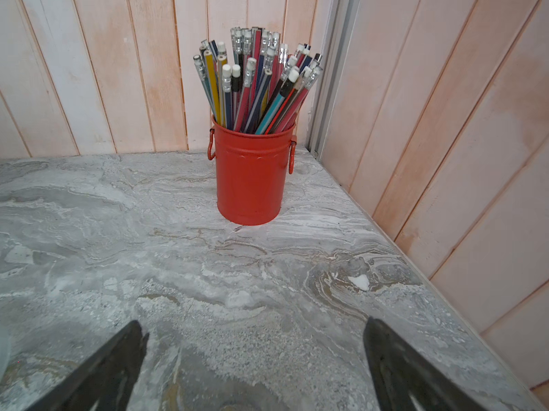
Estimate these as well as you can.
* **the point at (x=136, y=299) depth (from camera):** 8.1 inches
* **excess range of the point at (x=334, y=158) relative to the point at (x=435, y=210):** 7.0 inches
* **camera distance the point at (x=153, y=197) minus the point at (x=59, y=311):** 5.2 inches
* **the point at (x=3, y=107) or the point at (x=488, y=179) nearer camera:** the point at (x=488, y=179)
